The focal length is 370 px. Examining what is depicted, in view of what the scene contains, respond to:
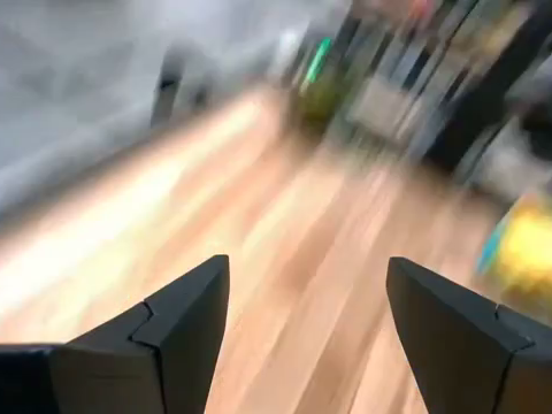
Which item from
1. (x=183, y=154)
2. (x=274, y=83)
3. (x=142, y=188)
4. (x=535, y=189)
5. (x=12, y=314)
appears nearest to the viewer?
(x=12, y=314)

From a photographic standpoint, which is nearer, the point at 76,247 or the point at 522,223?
the point at 76,247

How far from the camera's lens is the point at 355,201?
54.5 centimetres

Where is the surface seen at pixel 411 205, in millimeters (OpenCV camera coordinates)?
(210, -3, 575)

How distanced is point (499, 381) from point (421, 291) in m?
0.026

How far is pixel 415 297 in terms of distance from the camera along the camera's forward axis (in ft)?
0.284

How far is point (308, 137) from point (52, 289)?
0.437 metres

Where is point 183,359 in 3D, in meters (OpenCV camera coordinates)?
(-0.017, 0.028, 0.069)

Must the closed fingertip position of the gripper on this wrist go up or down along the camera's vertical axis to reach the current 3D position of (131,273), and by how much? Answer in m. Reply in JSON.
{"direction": "down", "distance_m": 0.045}

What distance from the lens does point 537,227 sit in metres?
0.514

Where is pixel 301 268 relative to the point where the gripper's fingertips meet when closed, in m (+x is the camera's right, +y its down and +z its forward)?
(0.018, 0.051, 0.319)

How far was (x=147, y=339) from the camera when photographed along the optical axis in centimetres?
6.0

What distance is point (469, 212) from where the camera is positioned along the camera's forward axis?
1.994 feet

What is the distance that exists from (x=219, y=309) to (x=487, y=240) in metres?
0.576

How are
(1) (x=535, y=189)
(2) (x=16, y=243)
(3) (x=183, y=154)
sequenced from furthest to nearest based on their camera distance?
(1) (x=535, y=189) > (3) (x=183, y=154) > (2) (x=16, y=243)

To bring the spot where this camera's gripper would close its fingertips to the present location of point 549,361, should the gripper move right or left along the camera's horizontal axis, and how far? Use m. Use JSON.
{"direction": "right", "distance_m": 0.026}

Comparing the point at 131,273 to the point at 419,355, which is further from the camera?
the point at 131,273

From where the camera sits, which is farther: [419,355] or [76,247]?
[76,247]

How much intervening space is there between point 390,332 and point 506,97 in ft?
1.296

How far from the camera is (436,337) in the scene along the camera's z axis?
7.8cm

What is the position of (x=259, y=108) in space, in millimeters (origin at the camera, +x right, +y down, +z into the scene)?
(-29, -171, 652)

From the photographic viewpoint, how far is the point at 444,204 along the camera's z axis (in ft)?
1.978

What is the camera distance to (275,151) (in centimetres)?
57.6

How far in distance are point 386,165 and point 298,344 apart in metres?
0.385

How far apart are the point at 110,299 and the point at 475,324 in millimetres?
339

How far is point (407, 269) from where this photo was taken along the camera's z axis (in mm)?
93

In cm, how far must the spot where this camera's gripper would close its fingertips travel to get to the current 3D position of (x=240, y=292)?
28.7
